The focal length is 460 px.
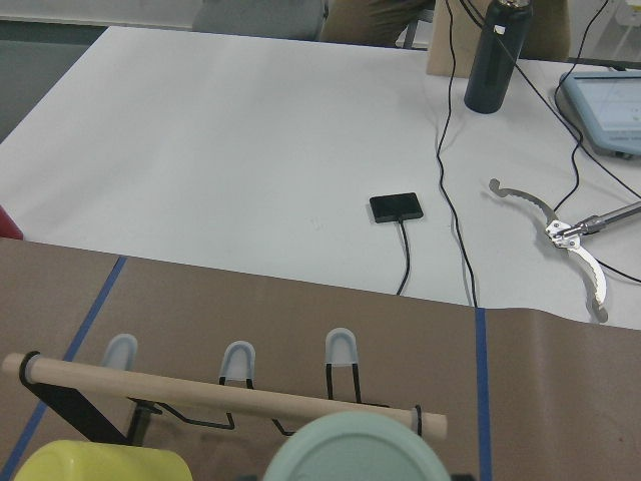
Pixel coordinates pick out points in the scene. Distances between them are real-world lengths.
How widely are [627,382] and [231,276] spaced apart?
0.405 m

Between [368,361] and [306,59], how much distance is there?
0.729 m

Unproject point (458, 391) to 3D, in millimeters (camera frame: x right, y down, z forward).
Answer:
(128, 138, 432)

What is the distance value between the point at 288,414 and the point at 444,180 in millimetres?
583

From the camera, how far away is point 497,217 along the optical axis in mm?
704

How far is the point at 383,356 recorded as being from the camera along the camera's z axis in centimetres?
45.3

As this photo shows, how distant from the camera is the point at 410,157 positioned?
787mm

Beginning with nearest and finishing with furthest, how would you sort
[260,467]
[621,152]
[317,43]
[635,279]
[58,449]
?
1. [58,449]
2. [260,467]
3. [635,279]
4. [621,152]
5. [317,43]

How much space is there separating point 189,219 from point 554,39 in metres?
0.891

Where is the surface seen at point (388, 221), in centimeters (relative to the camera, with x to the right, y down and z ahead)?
(10.2, -3.1, 69.8)

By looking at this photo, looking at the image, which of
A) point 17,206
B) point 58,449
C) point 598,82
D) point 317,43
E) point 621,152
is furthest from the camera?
point 317,43

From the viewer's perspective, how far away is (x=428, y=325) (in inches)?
18.60

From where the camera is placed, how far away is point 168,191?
2.409ft

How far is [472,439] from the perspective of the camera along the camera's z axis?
406 mm

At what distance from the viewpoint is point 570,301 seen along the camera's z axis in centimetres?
61.2

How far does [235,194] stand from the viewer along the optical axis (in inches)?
28.80

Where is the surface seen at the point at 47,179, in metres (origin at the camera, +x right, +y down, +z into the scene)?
(-0.440, -0.101, 0.748)

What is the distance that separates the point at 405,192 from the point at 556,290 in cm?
25.8

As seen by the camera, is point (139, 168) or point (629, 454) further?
point (139, 168)

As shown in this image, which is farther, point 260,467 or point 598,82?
point 598,82

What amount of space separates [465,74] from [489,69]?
11.9 cm

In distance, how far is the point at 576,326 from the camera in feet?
1.540

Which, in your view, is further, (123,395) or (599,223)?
(599,223)
